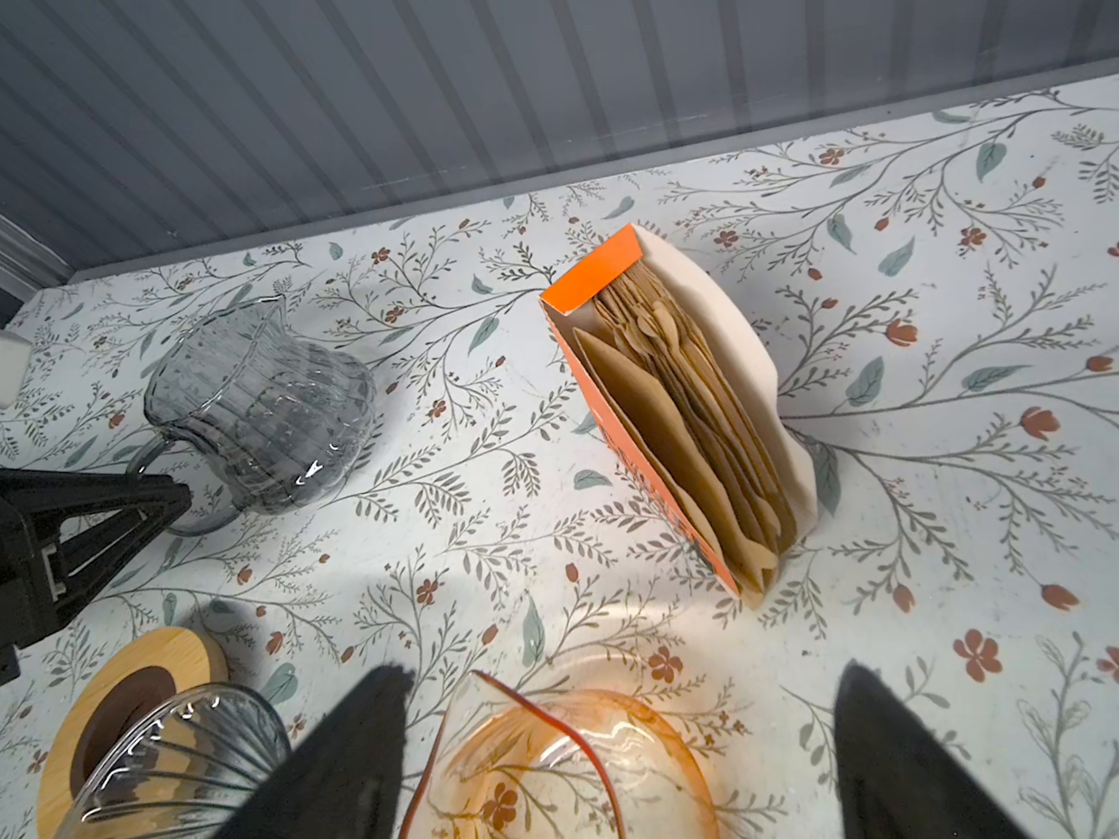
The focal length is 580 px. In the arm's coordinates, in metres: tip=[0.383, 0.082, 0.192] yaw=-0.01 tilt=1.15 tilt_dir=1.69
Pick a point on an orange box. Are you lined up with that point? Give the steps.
Orange box: at (591, 273)
Going straight down, the gripper lands at: (744, 786)
Error right in the image ≈ -0.029 m
Error up in the image ≈ 0.166 m
Image right, in the arm's axes = (cos(yaw), sin(yaw)) = (cos(-0.01), sin(-0.01)) = (1.000, -0.010)
Image up, in the arm's axes = (-sin(yaw), cos(yaw)) = (0.010, 1.000)
Move = error right × image right + error up × image up = -0.029 × (1.000, -0.010) + 0.166 × (0.010, 1.000) = (-0.027, 0.166) m
Target = tip + move = (0.383, 0.082) + (-0.027, 0.166) = (0.356, 0.248) m
Length of the move = √((-0.027)² + 0.166²) = 0.168 m
Lined up (within 0.02 m)? 0.168 ≥ 0.02, so no
